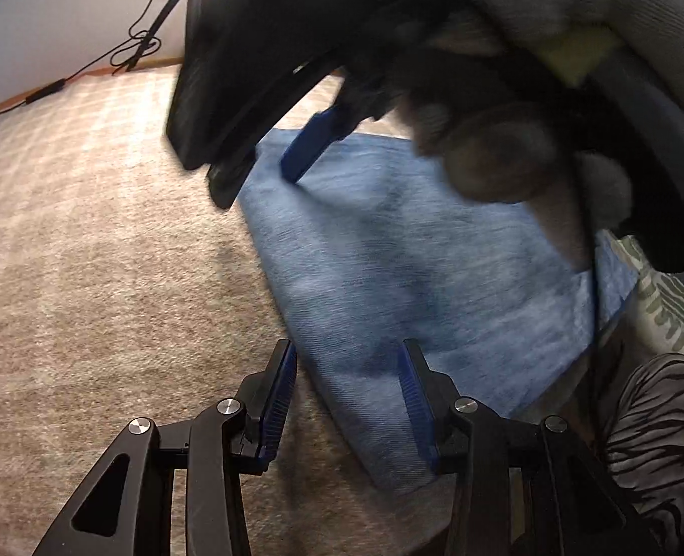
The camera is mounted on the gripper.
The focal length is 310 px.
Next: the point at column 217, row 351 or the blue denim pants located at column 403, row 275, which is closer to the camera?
It looks like the point at column 217, row 351 is nearer.
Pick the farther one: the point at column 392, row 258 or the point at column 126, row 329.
The farther one is the point at column 392, row 258.
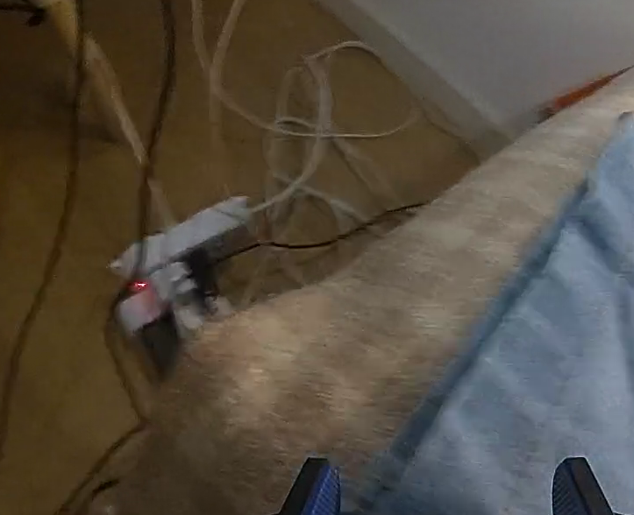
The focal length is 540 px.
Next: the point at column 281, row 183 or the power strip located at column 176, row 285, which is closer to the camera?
It looks like the power strip located at column 176, row 285 is nearer.
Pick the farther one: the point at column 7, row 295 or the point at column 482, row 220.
The farther one is the point at column 7, row 295.
